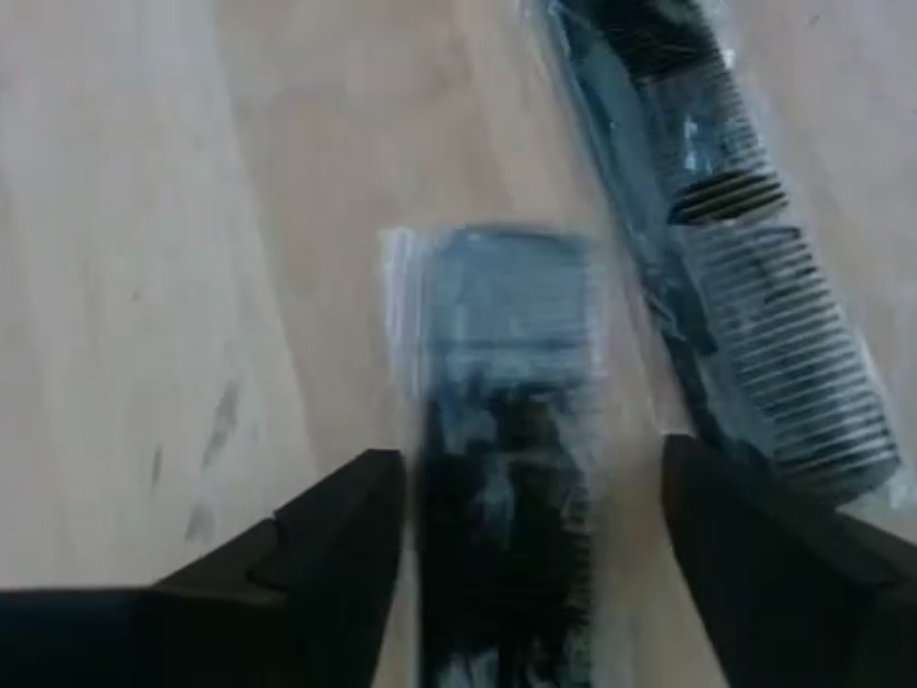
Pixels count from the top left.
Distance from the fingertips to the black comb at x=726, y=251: 4.9 cm.
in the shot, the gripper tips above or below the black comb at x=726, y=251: Below.
